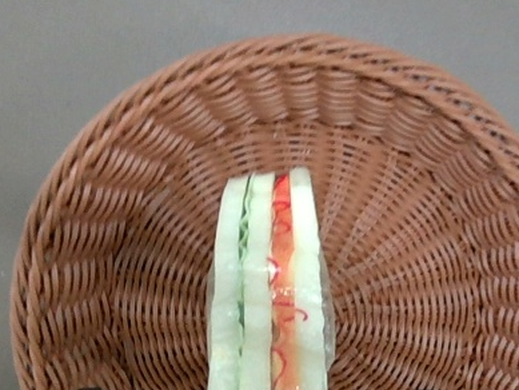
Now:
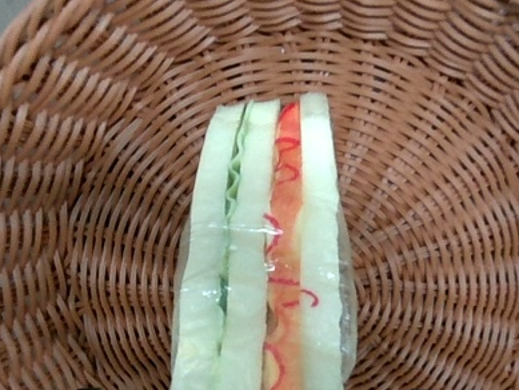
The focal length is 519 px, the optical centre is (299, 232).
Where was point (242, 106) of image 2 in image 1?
[246, 178]
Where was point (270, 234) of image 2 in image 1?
[272, 271]
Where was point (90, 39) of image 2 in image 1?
[138, 135]
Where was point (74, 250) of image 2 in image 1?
[116, 290]
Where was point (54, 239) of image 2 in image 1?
[102, 282]
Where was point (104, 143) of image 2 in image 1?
[141, 207]
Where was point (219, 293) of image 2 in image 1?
[238, 313]
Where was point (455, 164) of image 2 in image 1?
[407, 215]
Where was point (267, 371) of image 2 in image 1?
[274, 366]
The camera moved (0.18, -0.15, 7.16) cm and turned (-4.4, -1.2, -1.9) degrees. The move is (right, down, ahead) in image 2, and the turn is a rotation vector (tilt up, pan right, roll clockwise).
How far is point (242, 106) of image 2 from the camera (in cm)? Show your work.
Same point in image 1: (246, 178)
Lens distortion: small
Corrected for the turn = (246, 178) rotated by (4.4, 1.2, 1.9) degrees = (259, 136)
Parallax in y = 136 − 106 = 30 px
Pixels from centre = 136 − 232 = -96 px
Depth = (focal length × move down − pixels from centre × move ahead) / parallax = (519 × (-0.15) − (-96) × 7.16) / 30 = (-77.85 − (-687.36)) / 30 = 609.51 / 30 = 20.3 cm
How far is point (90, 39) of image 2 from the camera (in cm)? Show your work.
Same point in image 1: (138, 135)
Lens distortion: small
Corrected for the turn = (138, 135) rotated by (4.4, 1.2, 1.9) degrees = (151, 89)
Parallax in x = 151 − 90 = 61 px
Pixels from centre = 151 − 299 = -148 px
Depth = (focal length × move right − pixels from centre × move ahead) / parallax = (519 × 0.18 − (-148) × 7.16) / 61 = (93.42 − (-1059.68)) / 61 = 1153.1 / 61 = 18.9 cm
